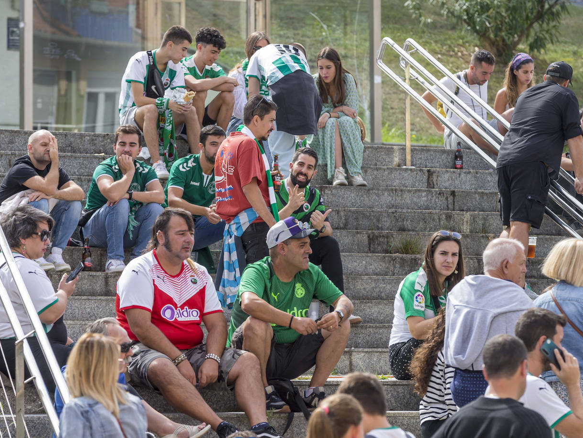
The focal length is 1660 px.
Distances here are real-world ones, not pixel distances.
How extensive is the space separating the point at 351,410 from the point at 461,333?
3.09 meters

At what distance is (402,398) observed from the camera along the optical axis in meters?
10.4

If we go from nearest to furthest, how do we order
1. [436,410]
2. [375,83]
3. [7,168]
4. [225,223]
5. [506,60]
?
[436,410], [225,223], [7,168], [375,83], [506,60]

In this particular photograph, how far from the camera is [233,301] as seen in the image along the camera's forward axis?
11708 millimetres

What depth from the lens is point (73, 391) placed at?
20.9 feet

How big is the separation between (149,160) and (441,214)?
9.07 feet

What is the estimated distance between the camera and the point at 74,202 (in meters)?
12.9

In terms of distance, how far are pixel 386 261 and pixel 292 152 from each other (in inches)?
53.3

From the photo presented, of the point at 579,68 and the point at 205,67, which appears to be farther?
the point at 579,68

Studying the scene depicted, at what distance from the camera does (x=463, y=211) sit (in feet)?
52.6

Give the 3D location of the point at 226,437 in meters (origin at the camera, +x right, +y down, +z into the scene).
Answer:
(-0.34, 1.14, 8.68)

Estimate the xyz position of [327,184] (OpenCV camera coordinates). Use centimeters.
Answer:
(35, -33, 1621)

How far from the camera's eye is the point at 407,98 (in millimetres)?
17916

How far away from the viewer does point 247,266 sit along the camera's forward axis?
10959 mm

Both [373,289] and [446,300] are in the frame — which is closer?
[446,300]

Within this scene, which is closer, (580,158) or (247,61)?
(580,158)

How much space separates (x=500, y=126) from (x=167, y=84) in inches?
129

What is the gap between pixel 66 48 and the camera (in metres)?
23.3

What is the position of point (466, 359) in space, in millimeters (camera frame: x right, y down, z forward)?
(884, 709, 8421)

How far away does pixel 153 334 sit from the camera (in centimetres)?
939

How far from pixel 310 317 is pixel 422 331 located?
3.16 ft

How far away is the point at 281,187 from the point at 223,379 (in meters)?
3.43

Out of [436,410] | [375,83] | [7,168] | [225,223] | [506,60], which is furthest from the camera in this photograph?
[506,60]
